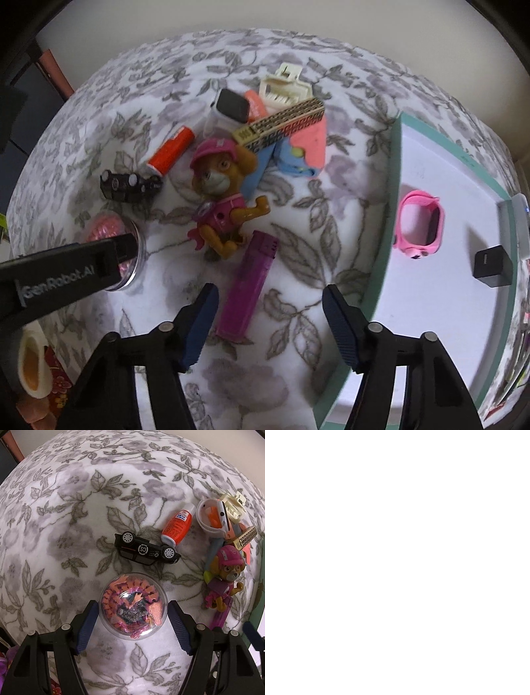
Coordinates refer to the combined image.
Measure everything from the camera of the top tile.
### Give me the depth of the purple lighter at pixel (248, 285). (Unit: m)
Depth: 0.136 metres.

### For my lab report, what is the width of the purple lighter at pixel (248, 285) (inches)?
It's about 0.7 inches across.

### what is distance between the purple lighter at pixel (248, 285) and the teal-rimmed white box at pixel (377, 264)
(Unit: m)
~0.093 metres

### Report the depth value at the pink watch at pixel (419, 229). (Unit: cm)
Roughly 14.7 centimetres.

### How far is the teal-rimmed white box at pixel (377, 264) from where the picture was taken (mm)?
Around 132 millimetres.

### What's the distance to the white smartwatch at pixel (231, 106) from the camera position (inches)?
I'd say 5.6 inches.

